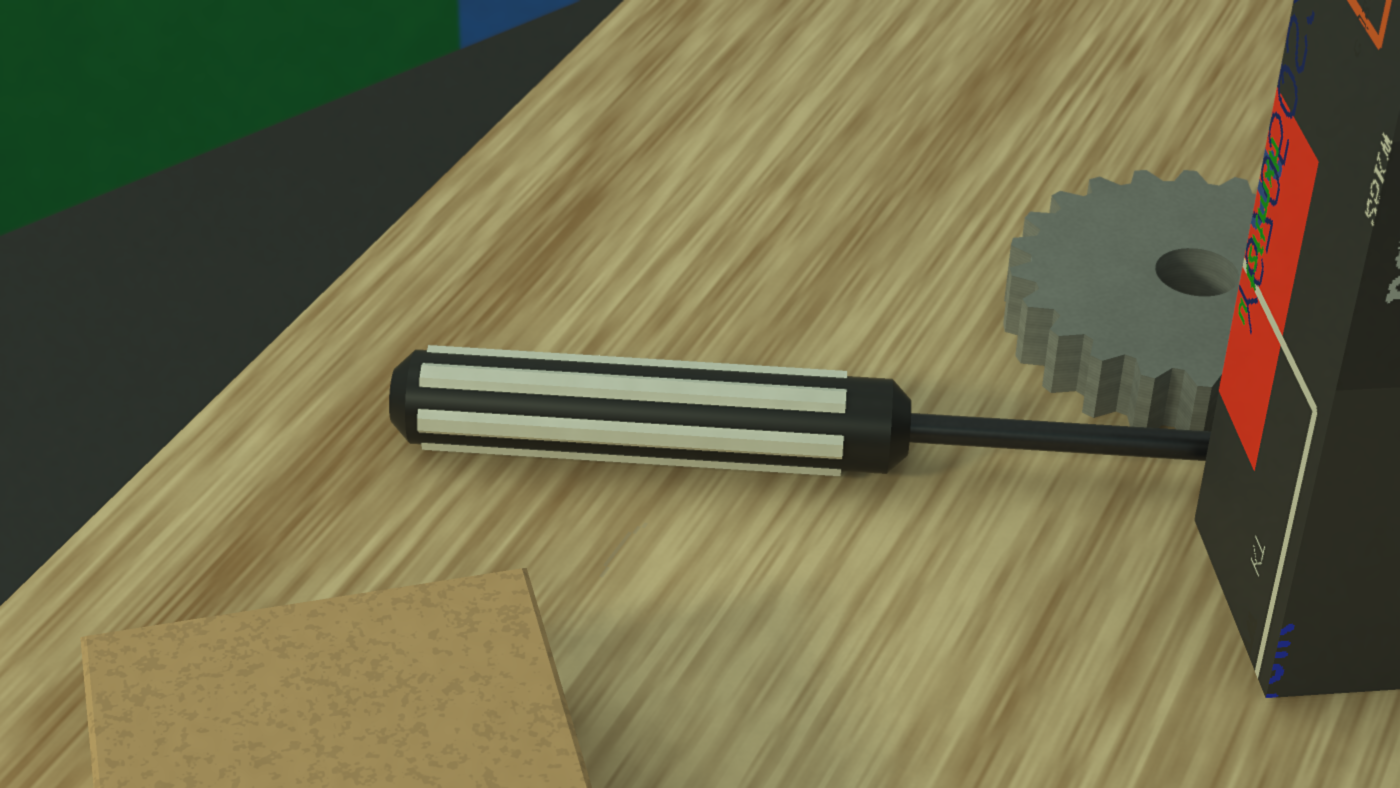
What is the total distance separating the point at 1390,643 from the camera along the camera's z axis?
0.340m

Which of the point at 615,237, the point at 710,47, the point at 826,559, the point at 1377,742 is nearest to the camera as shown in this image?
the point at 1377,742

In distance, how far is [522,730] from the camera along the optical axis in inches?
12.02

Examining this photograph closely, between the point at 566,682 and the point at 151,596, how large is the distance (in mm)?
62

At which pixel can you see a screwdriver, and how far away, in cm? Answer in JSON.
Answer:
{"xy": [709, 415], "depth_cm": 37.3}

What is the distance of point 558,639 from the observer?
0.352 m

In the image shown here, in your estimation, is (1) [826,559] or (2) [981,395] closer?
(1) [826,559]

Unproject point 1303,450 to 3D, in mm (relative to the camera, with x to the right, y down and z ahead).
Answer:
(78, 7, 324)

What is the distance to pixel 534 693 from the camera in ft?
1.018

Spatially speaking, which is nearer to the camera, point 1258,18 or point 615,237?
point 615,237

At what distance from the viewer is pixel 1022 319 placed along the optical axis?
0.400 meters

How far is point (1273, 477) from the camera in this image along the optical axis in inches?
13.24

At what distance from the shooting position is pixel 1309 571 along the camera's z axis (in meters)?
0.330

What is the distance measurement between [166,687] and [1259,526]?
148 millimetres

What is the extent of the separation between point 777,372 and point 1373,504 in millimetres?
94

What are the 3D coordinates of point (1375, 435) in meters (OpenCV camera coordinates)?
(0.086, 0.005, 0.316)

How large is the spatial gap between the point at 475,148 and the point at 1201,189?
12.9 cm

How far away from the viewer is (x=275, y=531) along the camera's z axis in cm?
36.9
